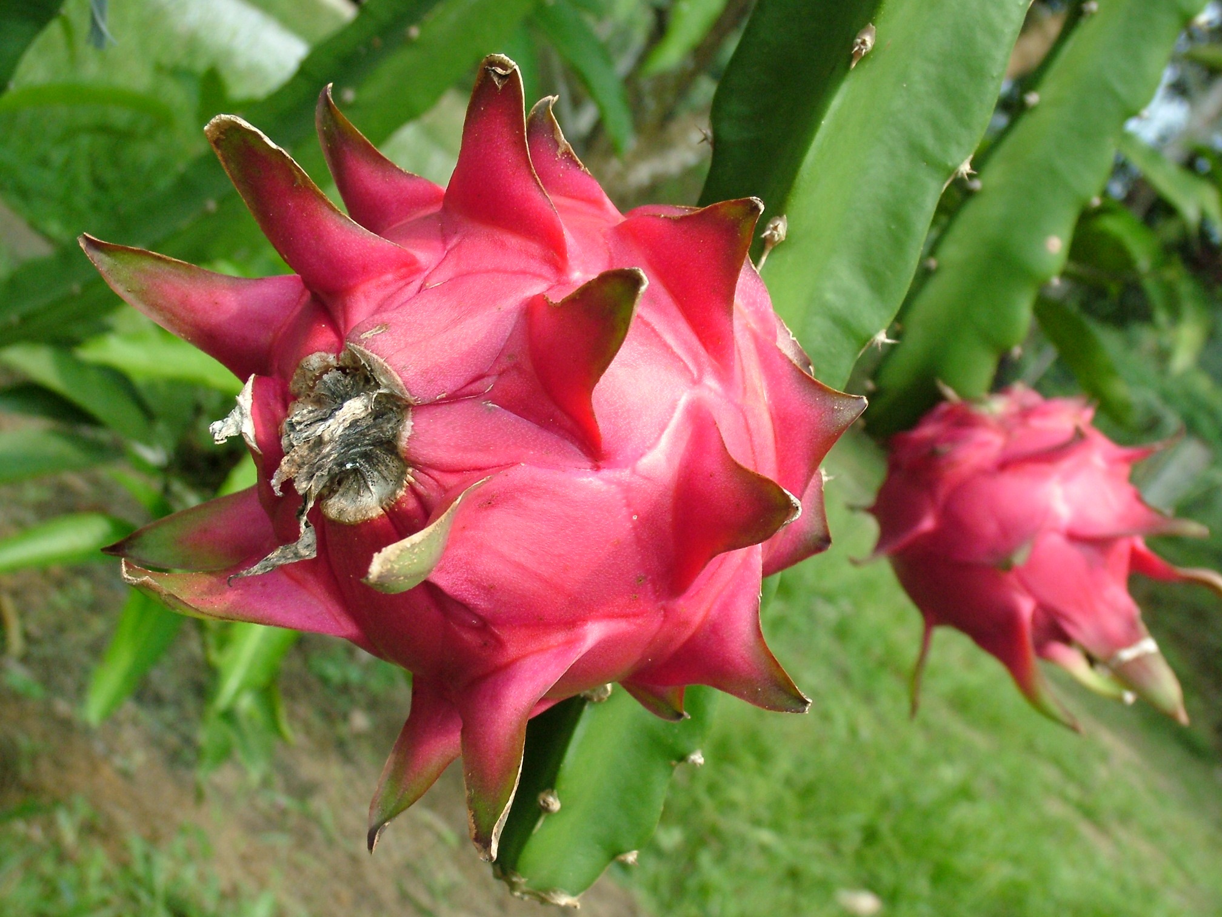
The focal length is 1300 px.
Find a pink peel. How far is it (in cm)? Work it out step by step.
Location: (497, 422)
Opposite edges: (88, 239), (803, 697)
Apparent span = √((803 − 88)² + (697 − 239)²) = 849 px
Actual span ≈ 13.5 cm
Depth = focal length × actual span ÷ apparent span = 1300 × 13.5 ÷ 849 = 20.7 cm
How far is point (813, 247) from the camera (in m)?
0.290
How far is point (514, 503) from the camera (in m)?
0.197
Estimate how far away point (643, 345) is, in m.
0.210
